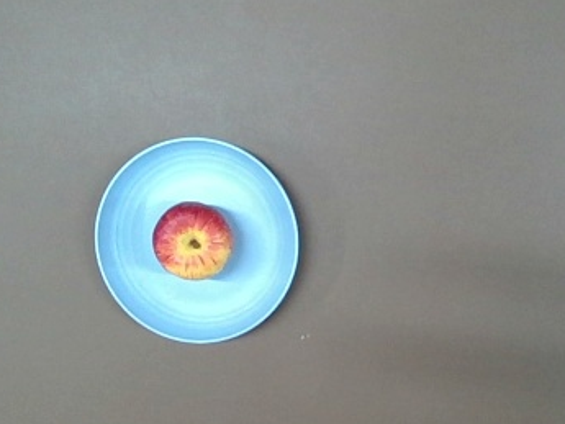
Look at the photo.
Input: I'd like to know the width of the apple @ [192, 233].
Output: 6.9 centimeters
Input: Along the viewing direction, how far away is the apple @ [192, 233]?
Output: 56.0 centimeters
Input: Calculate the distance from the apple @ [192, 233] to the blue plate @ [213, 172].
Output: 8.5 centimeters
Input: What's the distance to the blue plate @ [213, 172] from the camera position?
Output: 61.7 centimeters
